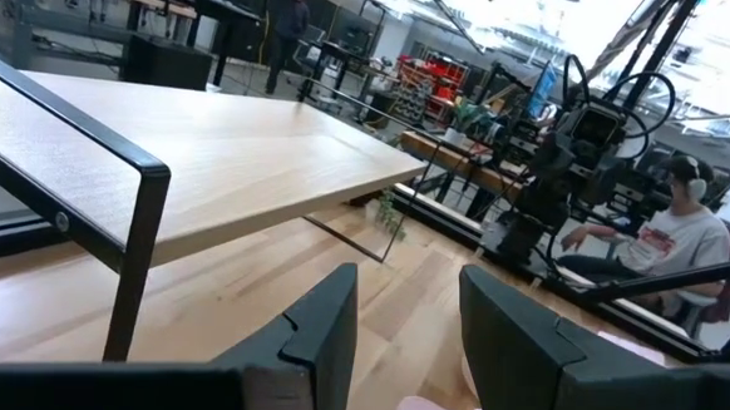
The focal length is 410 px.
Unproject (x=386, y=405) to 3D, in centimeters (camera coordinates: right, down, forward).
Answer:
(1.8, 16.3, 32.5)

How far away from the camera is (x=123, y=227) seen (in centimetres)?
15.7

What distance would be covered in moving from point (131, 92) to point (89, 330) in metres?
0.18

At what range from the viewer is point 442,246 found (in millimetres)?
706

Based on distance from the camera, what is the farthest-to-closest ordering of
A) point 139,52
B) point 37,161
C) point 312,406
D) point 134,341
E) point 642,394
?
point 139,52 → point 134,341 → point 37,161 → point 312,406 → point 642,394

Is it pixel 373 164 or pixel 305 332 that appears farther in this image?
pixel 373 164

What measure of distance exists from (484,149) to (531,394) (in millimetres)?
2005

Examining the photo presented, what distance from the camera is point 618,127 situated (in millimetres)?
507

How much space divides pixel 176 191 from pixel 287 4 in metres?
4.29

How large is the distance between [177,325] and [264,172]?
15.2 centimetres

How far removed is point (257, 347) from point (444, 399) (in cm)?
34.1

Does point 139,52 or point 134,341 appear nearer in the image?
point 134,341

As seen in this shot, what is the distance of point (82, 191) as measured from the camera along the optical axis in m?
0.17

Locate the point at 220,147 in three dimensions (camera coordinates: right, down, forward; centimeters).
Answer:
(-10.0, -4.0, 28.4)

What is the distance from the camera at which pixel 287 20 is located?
4012mm

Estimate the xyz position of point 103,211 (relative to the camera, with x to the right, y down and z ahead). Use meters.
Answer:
(-0.103, 0.003, 0.163)

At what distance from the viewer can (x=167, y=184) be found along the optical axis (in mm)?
143

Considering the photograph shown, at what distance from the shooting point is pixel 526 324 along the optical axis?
7.0 centimetres

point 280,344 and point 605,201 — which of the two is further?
point 605,201

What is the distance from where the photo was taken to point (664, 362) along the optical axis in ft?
1.96

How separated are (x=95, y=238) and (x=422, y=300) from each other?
0.41 m

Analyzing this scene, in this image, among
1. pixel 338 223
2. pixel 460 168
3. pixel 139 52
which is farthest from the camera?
pixel 139 52

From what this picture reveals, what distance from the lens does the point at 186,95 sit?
1.205 ft
